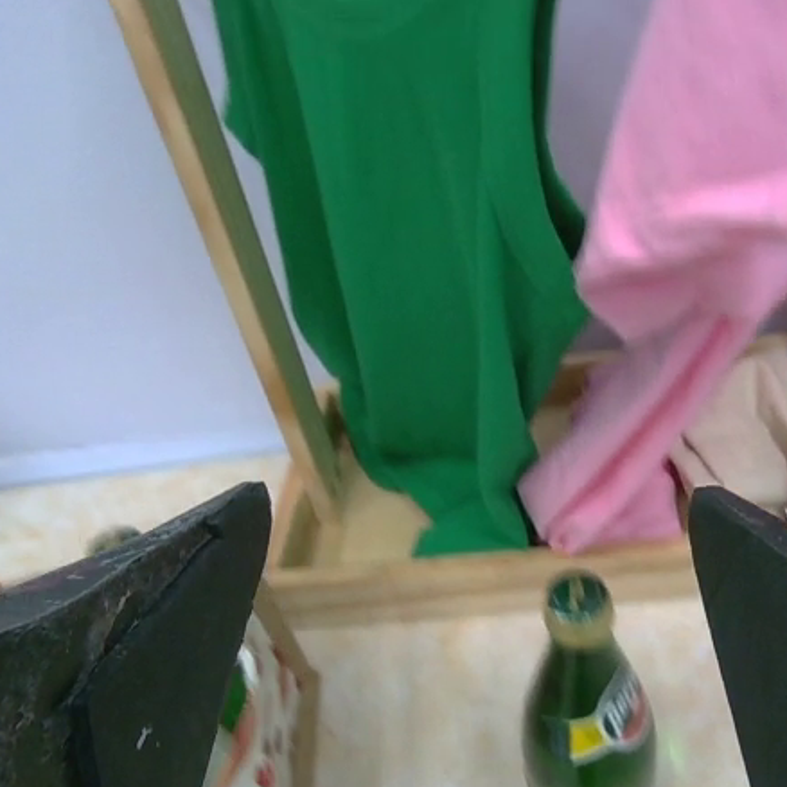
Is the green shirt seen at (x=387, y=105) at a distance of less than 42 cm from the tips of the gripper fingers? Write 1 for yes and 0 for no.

1

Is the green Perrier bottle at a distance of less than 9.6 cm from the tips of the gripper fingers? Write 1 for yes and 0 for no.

0

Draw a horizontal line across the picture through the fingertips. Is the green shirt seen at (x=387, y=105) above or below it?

above

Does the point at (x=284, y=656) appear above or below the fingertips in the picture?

below

